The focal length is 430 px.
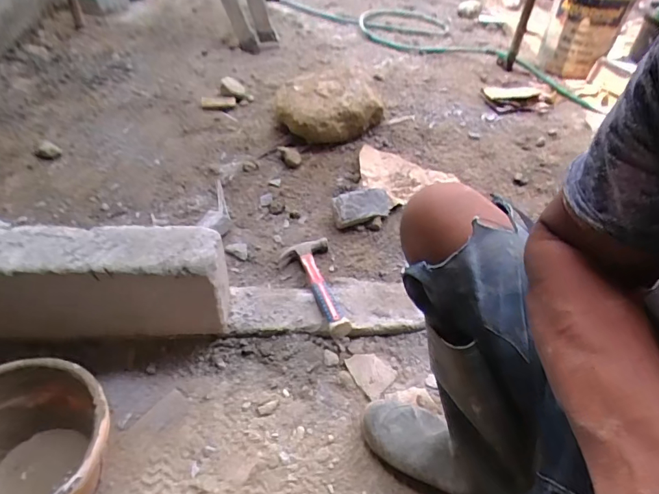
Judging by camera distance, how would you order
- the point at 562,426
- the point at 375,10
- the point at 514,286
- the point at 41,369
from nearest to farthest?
1. the point at 562,426
2. the point at 514,286
3. the point at 41,369
4. the point at 375,10

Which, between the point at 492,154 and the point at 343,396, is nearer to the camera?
the point at 343,396

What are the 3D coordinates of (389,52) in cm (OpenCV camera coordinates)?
(25.4, -81.7, 182.0)

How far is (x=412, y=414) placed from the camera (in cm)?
73.0

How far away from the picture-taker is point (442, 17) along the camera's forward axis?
2.185 metres

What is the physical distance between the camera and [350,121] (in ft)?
4.241

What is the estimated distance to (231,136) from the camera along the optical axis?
4.535 feet

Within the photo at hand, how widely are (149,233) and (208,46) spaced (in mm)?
1452

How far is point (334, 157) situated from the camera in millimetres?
1288

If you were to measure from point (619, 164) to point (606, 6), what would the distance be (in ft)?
5.739

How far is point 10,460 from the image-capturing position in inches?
26.99

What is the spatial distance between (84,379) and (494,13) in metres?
2.584

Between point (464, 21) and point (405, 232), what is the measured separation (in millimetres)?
2134

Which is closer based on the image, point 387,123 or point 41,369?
point 41,369

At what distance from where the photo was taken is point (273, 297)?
0.871m

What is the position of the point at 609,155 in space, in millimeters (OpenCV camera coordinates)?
(166, -54, 256)

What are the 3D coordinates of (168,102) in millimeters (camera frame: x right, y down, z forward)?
(-557, -499, 1490)

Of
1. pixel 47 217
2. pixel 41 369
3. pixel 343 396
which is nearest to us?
pixel 41 369

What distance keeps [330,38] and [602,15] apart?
3.449 ft

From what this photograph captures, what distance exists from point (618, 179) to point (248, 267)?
83.6 cm

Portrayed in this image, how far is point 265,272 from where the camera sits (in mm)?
999

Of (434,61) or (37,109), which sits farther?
(434,61)

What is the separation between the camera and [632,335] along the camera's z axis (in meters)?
0.254
